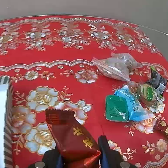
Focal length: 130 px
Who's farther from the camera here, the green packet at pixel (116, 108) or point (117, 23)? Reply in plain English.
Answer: Of the green packet at pixel (116, 108) and point (117, 23), the more remote from the camera is point (117, 23).
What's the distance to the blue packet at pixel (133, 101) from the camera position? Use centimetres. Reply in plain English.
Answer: Measured from the camera, the blue packet at pixel (133, 101) is 23.9 centimetres away.
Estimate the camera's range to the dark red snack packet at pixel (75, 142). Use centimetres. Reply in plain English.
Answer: Measured from the camera, the dark red snack packet at pixel (75, 142) is 8.7 centimetres away.
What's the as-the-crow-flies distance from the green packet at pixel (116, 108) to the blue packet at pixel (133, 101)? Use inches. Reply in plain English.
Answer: The estimated distance from the blue packet at pixel (133, 101) to the green packet at pixel (116, 108) is 1.5 inches.
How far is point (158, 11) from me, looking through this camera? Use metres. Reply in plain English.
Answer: In this image, the depth of point (158, 11) is roughly 0.545 metres.
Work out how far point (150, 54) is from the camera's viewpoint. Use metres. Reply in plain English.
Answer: The depth of point (150, 54) is 0.425 metres.
